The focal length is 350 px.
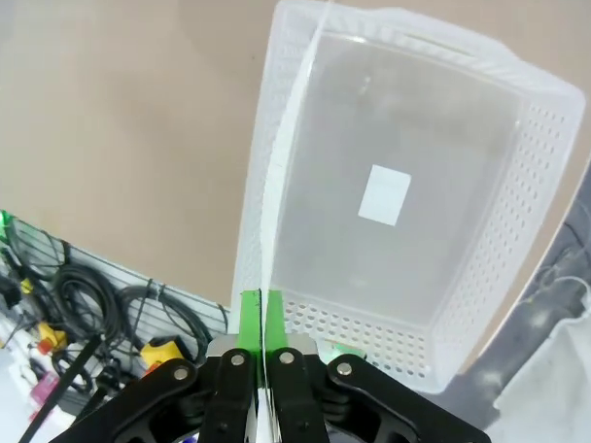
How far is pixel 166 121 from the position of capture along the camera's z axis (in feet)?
1.066

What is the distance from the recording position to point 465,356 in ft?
0.857

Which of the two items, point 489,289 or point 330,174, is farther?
point 330,174

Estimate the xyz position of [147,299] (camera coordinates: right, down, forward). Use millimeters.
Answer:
(-287, 150, 634)

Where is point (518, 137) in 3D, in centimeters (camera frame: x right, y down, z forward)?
(18.7, -7.2, 25.0)

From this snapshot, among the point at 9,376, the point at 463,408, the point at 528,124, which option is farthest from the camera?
the point at 463,408

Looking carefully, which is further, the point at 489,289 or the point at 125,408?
the point at 489,289

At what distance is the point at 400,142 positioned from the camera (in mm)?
284

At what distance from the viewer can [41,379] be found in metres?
0.794

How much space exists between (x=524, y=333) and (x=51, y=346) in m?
1.779

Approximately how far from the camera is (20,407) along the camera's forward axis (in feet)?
3.132

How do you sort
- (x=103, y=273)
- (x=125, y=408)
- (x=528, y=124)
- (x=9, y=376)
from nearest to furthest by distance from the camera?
1. (x=125, y=408)
2. (x=528, y=124)
3. (x=103, y=273)
4. (x=9, y=376)

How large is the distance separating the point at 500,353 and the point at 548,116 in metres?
1.555

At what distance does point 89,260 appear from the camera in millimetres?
643

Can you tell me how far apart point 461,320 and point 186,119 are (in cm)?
31.9

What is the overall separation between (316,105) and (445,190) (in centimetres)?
13.3

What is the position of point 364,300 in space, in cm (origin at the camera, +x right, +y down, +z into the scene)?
(7.1, 8.2, 35.6)

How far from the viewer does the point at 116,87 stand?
12.65 inches

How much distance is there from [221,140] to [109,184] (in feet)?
0.524

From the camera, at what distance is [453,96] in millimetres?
257

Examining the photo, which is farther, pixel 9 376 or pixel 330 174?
pixel 9 376

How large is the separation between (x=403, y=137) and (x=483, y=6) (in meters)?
0.137

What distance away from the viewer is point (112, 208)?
387 millimetres
